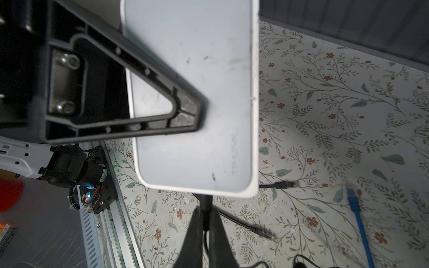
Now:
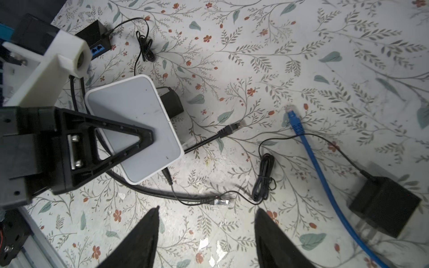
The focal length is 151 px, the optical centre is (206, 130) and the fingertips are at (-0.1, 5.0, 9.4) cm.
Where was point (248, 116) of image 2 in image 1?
[304, 180]
